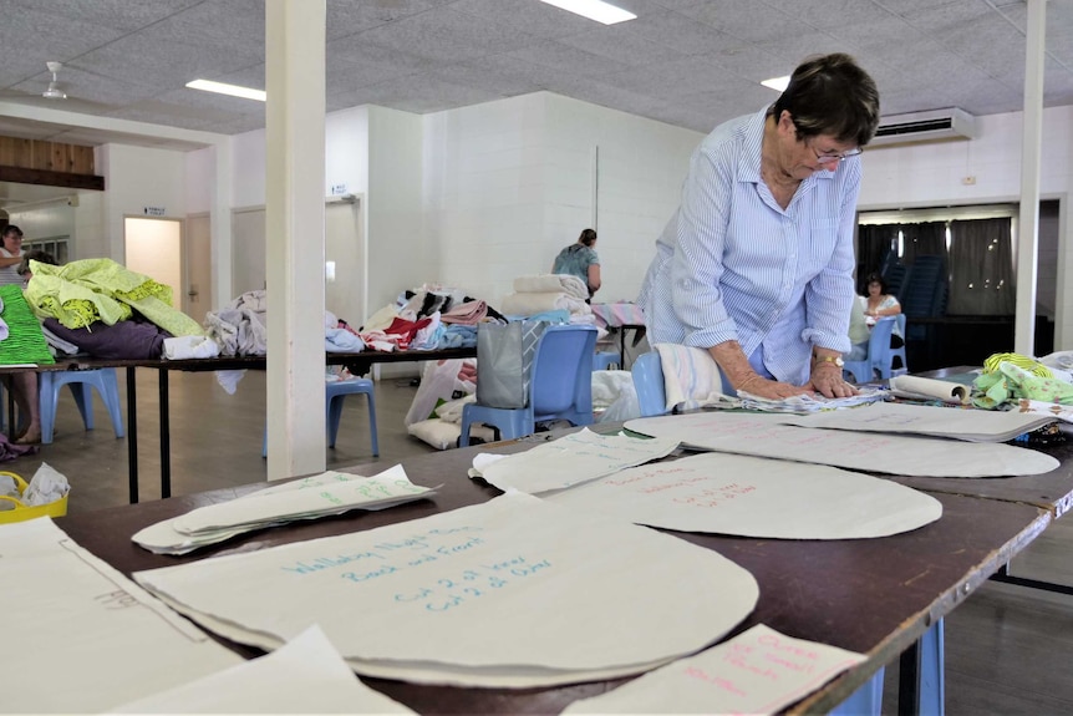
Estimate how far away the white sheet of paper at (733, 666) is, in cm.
42.7
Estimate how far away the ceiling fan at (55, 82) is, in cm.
736.3
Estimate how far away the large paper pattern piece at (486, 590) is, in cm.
52.6
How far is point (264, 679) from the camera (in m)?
0.397
